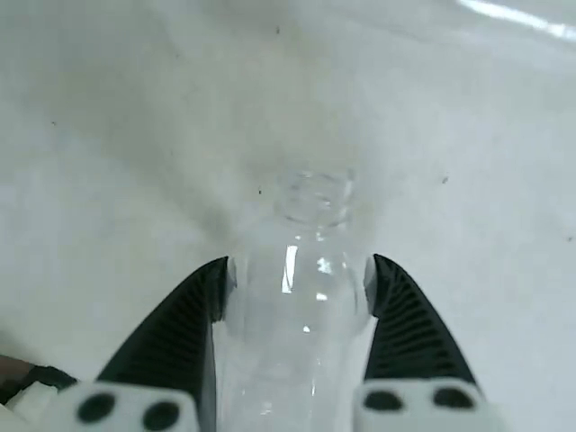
Operator: Does point (95, 156) lie beyond 0.21 meters of the camera? Yes or no?
Robot: no
Operator: From the camera's point of view, is point (196, 310) more than 0.045 meters away? Yes or no?
Robot: yes
Operator: Depth of point (49, 346) from the viewer in metres? Roughly is fine.
Robot: approx. 0.18 meters
Operator: which of point (64, 75) and point (509, 329) does the camera see from farther away
Robot: point (509, 329)
Operator: What distance is point (95, 403) from the camera at in metres? Roughly is fine.
Robot: approx. 0.08 meters
Operator: How far is point (472, 283) from where the picture was taken in metres? Roughly is fine.
Robot: approx. 0.14 meters
Operator: Quick check: how far is point (509, 329) from point (49, 346) in metres? Roughly is fine.
Robot: approx. 0.19 meters
